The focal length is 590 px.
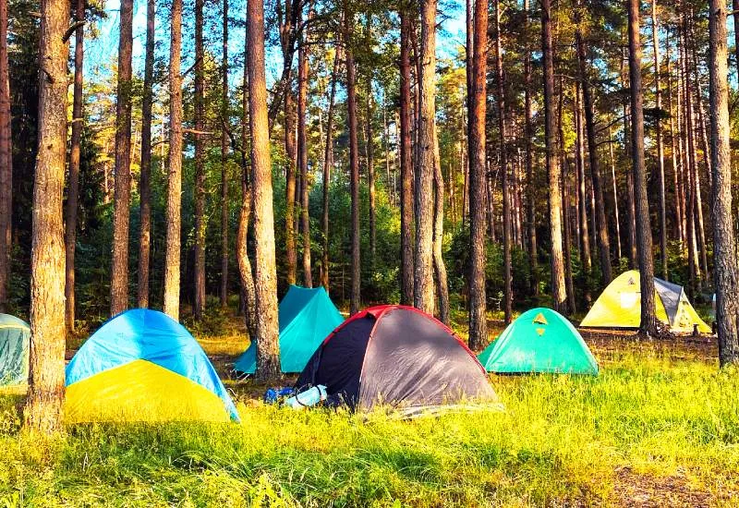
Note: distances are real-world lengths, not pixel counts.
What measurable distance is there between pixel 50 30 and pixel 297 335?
24.8 feet

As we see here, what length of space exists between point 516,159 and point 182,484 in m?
31.4

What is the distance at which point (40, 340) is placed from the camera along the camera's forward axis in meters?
6.20

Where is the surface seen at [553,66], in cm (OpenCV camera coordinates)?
(692, -706, 2219)

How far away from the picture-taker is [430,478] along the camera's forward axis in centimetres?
484

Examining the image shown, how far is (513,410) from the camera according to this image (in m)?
7.11

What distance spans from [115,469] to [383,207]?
1214 inches

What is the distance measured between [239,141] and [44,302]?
877 cm

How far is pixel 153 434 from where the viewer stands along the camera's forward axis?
6.06 metres

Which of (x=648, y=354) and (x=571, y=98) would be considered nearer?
(x=648, y=354)

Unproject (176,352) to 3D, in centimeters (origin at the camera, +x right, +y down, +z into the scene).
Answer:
(-250, 128, 766)

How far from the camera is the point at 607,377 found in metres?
9.13

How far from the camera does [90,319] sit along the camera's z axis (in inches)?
811

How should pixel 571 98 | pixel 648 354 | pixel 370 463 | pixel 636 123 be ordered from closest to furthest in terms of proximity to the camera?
pixel 370 463
pixel 648 354
pixel 636 123
pixel 571 98

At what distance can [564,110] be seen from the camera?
33.2 meters

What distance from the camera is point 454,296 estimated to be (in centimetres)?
2583

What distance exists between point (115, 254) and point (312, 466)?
10254mm

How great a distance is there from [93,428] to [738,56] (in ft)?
54.8

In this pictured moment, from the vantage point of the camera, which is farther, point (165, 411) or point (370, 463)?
point (165, 411)

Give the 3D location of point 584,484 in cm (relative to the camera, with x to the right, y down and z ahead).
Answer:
(173, 185, 475)

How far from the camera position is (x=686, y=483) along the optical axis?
16.1 feet

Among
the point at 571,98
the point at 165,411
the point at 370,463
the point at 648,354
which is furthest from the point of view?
the point at 571,98

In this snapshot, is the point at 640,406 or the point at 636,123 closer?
the point at 640,406
